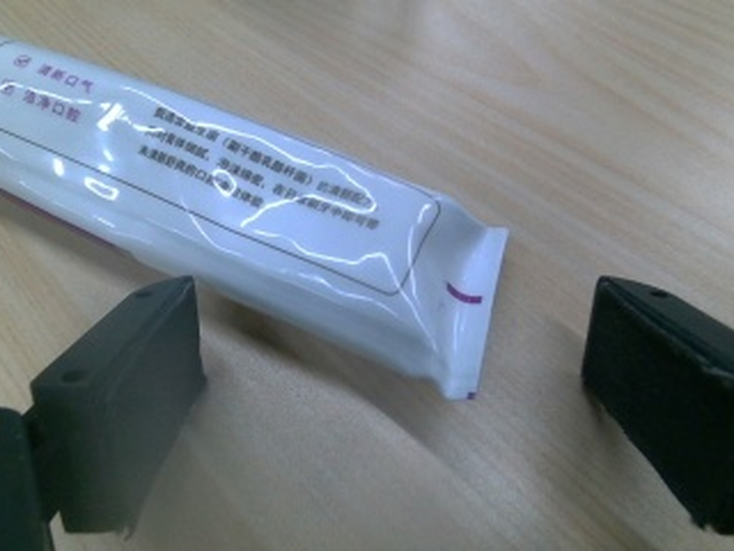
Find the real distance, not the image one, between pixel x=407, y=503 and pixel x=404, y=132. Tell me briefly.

approx 94 mm

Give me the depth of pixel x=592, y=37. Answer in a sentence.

That's 160 mm.

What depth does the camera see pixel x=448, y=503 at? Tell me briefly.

Depth: 93 mm.

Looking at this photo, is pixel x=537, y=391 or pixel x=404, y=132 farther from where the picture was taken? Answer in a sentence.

Pixel x=404, y=132 is the more distant one.

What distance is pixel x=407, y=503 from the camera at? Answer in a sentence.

The camera is 92 mm from pixel x=407, y=503.

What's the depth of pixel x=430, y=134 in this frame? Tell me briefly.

Approximately 138 mm.

